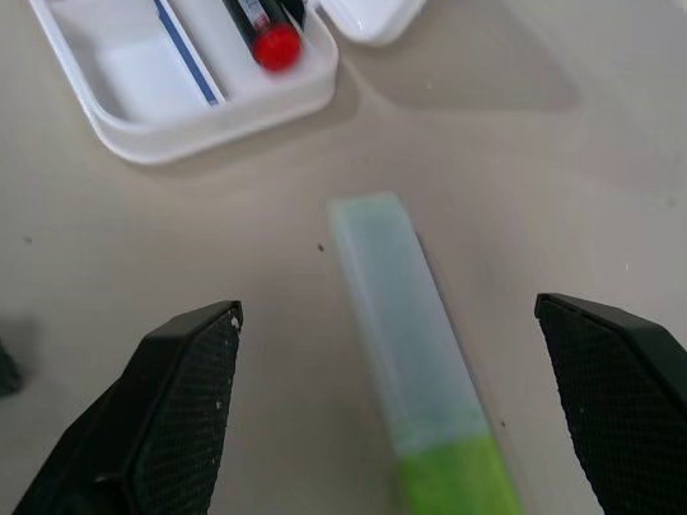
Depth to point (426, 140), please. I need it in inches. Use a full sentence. Relative to the camera, point (426, 140) sits at a depth of 7.5 inches.
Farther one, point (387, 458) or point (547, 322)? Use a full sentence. Looking at point (387, 458) and point (547, 322), the one further back is point (387, 458).
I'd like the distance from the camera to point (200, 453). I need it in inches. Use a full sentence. The camera is separated from point (200, 453) by 2.9 inches.
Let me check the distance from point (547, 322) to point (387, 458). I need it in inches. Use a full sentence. The straight-line distance between point (547, 322) and point (387, 458) is 2.6 inches.
